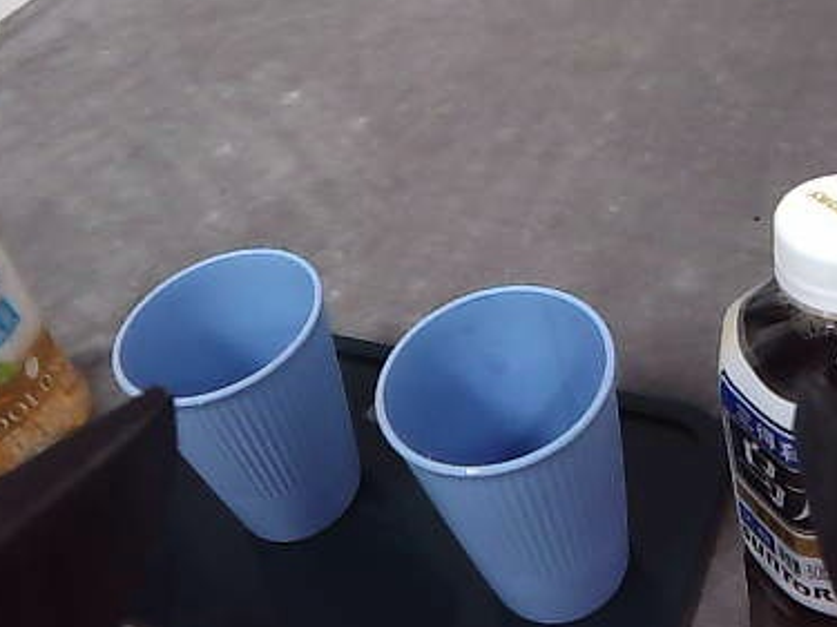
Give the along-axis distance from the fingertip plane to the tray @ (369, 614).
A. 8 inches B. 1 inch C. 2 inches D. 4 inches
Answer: A
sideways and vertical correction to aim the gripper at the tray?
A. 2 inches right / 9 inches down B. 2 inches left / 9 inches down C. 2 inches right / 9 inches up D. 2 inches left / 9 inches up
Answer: B
